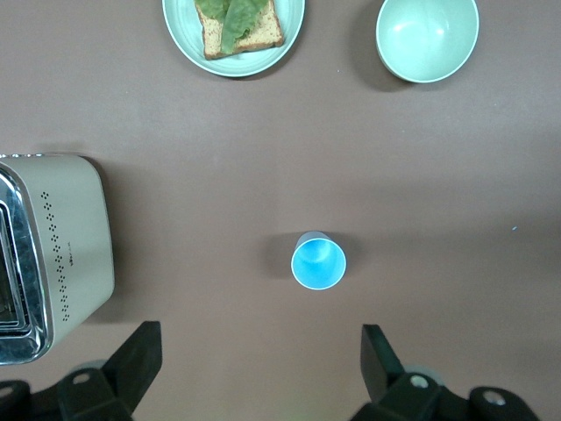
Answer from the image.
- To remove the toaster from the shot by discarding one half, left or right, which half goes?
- left
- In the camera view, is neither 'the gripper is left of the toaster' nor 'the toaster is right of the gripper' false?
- no
